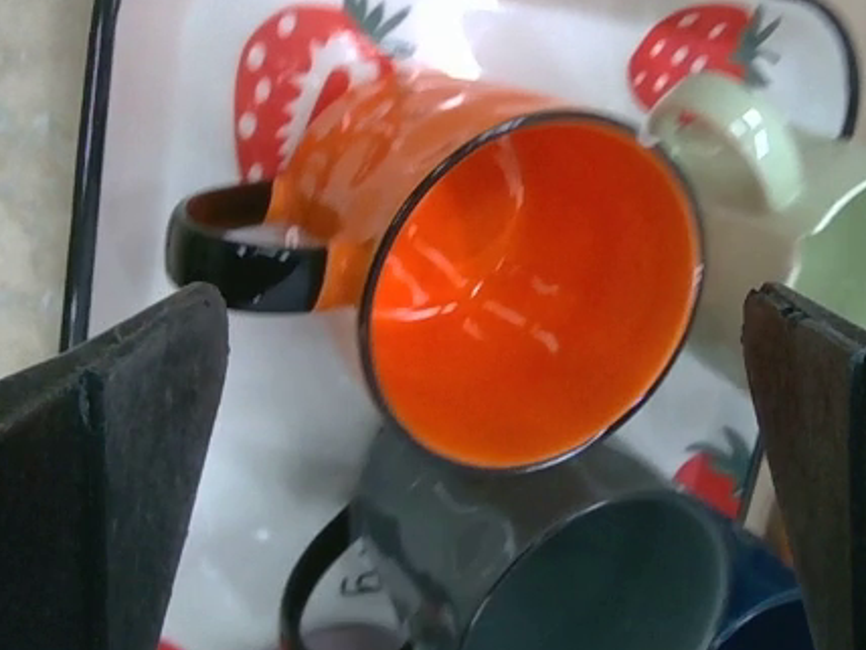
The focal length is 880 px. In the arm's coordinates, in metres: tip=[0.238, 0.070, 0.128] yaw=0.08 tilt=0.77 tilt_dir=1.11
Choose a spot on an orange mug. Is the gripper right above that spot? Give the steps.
Orange mug: pixel (486, 205)
Spot straight below the gripper: (410, 245)
Gap right in the image ≈ 0.057 m
Gap up in the image ≈ -0.017 m (measured in the arm's xy plane; from this camera angle, the point appears above the landing spot)
Image right, in the arm's axes = (cos(yaw), sin(yaw)) = (cos(0.08), sin(0.08)) = (0.997, 0.080)
Image up, in the arm's axes = (-sin(yaw), cos(yaw)) = (-0.080, 0.997)
Move = gap right × image right + gap up × image up = 0.057 × (0.997, 0.080) + (-0.017) × (-0.080, 0.997) = (0.058, -0.012) m
Target = tip + move = (0.238, 0.070) + (0.058, -0.012) = (0.296, 0.058) m
Length of the move = √(0.058² + (-0.012)²) = 0.059 m
Lined up (within 0.02 m)? 0.059 ≥ 0.02, so no
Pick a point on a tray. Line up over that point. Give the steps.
Tray: pixel (557, 13)
Spot straight below the gripper: (410, 245)
Gap right in the image ≈ 0.084 m
Gap up in the image ≈ 0.041 m
Image right, in the arm's axes = (cos(yaw), sin(yaw)) = (cos(0.08), sin(0.08)) = (0.997, 0.080)
Image up, in the arm's axes = (-sin(yaw), cos(yaw)) = (-0.080, 0.997)
Move = gap right × image right + gap up × image up = 0.084 × (0.997, 0.080) + 0.041 × (-0.080, 0.997) = (0.080, 0.048) m
Target = tip + move = (0.238, 0.070) + (0.080, 0.048) = (0.318, 0.118) m
Length of the move = √(0.080² + 0.048²) = 0.093 m
Already lined up (within 0.02 m)? 0.093 ≥ 0.02, so no
